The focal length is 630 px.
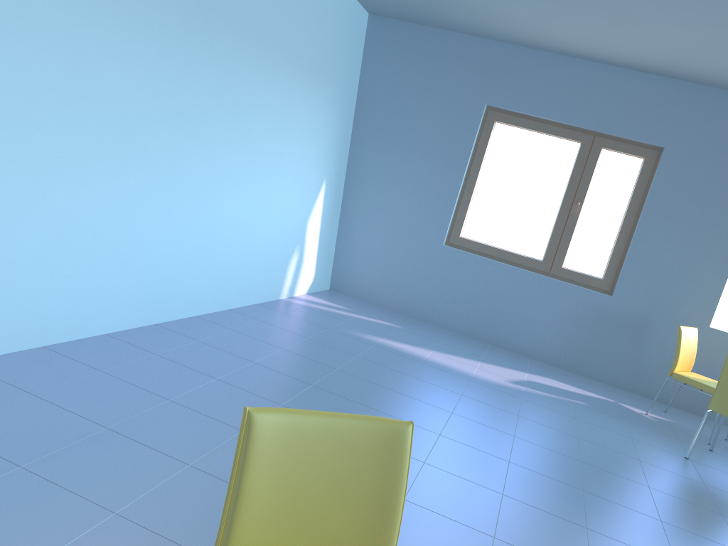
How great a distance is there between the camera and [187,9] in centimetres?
313

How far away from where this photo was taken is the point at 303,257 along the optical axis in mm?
5186

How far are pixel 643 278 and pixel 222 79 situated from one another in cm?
365

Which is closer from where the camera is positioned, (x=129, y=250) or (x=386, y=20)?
(x=129, y=250)

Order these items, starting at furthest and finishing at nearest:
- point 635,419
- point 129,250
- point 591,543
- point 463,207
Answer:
point 463,207 → point 635,419 → point 129,250 → point 591,543

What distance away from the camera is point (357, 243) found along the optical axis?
19.1 ft

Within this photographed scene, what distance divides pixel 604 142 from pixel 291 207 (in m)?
2.63

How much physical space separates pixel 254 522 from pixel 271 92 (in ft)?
11.4

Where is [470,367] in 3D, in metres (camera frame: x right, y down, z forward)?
(0.77, 0.68, 4.58)

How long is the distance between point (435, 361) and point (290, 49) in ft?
7.81

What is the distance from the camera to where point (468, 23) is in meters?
5.07

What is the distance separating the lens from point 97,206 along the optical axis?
288cm

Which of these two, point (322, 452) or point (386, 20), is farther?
point (386, 20)

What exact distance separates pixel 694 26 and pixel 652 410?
9.03ft

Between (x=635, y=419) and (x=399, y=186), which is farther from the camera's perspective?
(x=399, y=186)

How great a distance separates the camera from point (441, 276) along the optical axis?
18.4 ft

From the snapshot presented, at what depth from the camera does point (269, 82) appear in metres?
4.08

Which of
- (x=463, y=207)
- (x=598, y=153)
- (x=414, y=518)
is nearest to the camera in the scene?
(x=414, y=518)

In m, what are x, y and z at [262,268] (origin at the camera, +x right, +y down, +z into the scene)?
(-0.73, -0.03, 4.56)

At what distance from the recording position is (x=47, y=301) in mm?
2783

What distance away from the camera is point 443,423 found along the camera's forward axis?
331 cm

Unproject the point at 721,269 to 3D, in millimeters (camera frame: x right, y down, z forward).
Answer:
(2820, -31, 4966)

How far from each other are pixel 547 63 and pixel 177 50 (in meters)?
3.30
